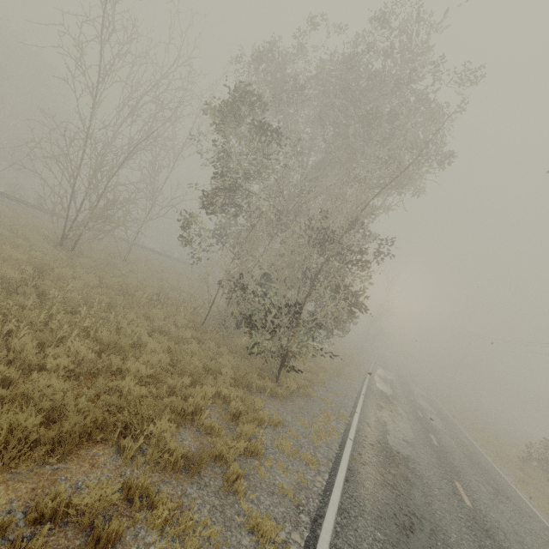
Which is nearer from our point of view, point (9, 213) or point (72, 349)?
point (72, 349)

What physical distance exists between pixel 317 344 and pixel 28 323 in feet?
27.8

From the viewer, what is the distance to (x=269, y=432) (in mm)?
7332

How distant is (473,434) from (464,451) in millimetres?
9575

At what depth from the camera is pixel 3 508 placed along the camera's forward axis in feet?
10.2

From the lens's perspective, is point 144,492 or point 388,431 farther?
point 388,431

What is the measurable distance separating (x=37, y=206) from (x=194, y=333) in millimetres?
22663

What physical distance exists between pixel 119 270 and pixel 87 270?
2.29 metres

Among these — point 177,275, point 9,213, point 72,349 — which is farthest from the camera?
point 177,275

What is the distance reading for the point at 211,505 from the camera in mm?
4363

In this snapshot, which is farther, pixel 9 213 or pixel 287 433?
pixel 9 213

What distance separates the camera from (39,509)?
3.10 metres

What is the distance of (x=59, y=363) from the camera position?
5.63m

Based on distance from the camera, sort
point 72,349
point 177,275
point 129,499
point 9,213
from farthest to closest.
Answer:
point 177,275, point 9,213, point 72,349, point 129,499

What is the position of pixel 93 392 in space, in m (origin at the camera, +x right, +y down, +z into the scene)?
(-3.70, 2.41, 5.62)

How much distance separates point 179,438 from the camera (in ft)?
18.1

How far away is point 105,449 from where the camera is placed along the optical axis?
4527 millimetres

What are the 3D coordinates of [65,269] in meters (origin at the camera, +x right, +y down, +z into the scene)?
(-8.44, -0.19, 11.09)

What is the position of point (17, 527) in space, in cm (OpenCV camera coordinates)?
(-279, 275, 298)

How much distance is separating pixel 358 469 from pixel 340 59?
49.0 ft

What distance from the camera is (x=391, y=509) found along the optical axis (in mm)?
6152

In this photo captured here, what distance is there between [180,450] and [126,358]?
3.81 metres
